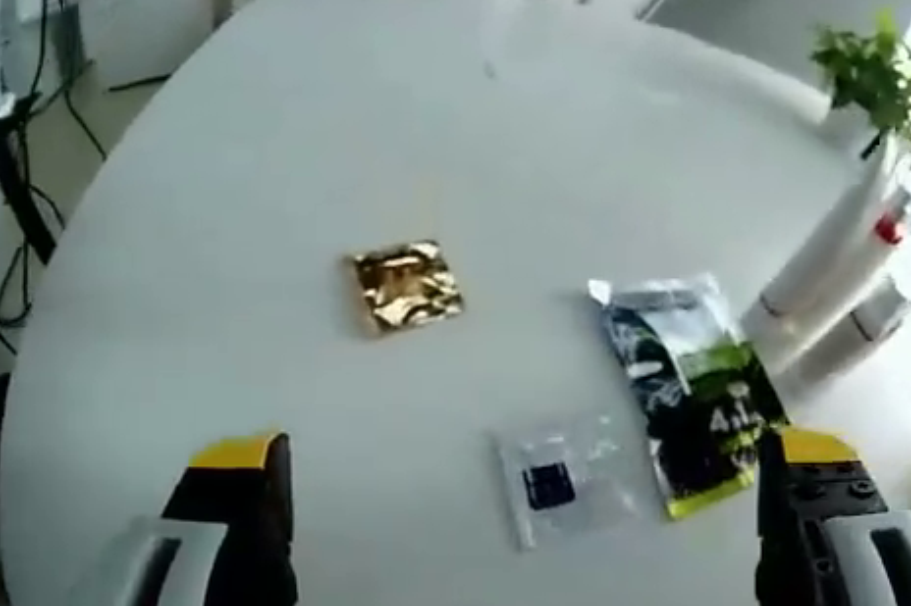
Estimate the gold foil square's real width, not how big it looks in the image. Measure in centimetres. Digits only.

6

what is distance of the gold foil square to the camera
Measure in centimetres. Digits only.

25

